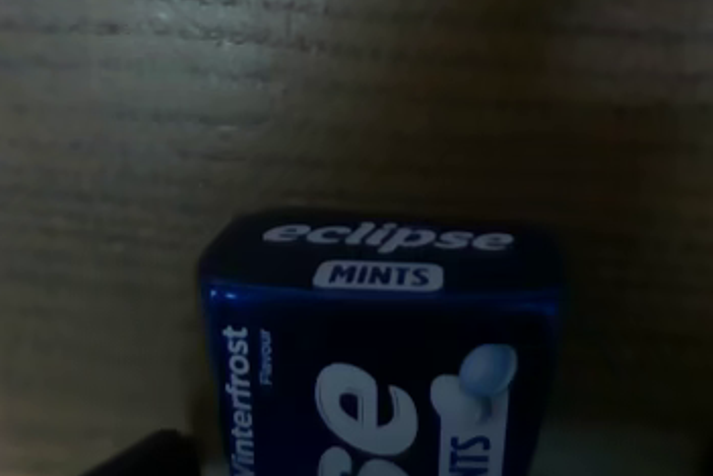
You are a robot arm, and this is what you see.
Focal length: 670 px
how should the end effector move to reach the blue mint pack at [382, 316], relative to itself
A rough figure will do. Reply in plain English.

To get to the blue mint pack at [382, 316]: 0.01 metres left, 0.04 metres up and 0.02 metres back.

